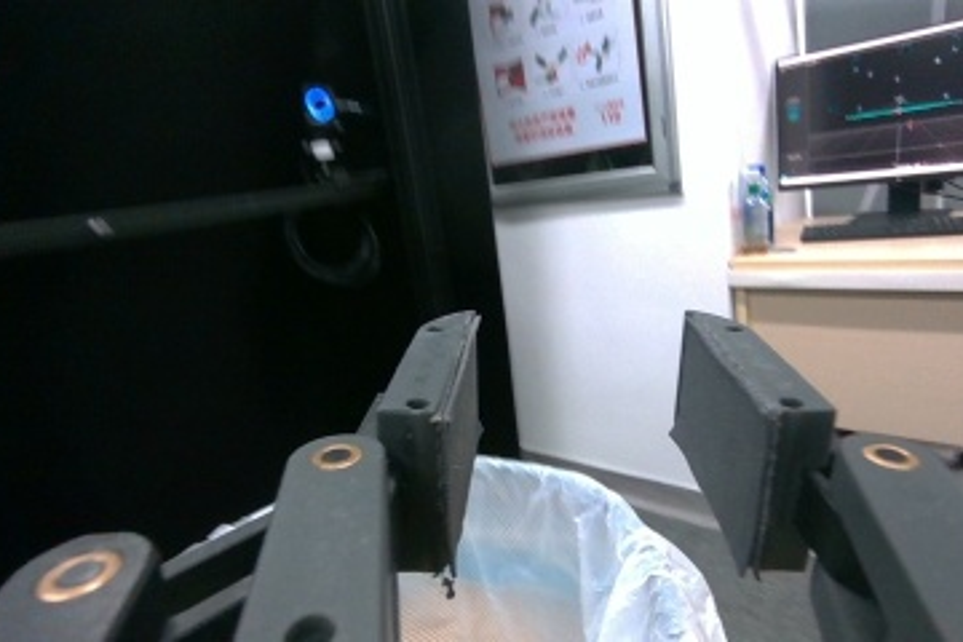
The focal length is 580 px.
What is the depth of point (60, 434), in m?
1.04
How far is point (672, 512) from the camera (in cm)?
164.7
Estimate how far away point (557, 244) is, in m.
1.64
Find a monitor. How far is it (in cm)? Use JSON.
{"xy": [924, 105], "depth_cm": 138.3}
